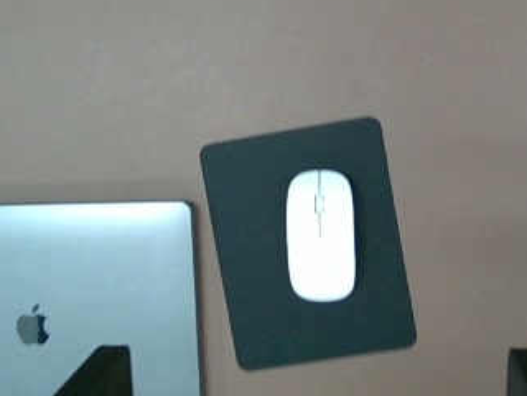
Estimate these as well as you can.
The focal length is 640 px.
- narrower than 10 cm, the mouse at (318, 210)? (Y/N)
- Y
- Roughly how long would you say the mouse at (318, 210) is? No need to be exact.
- 11 cm
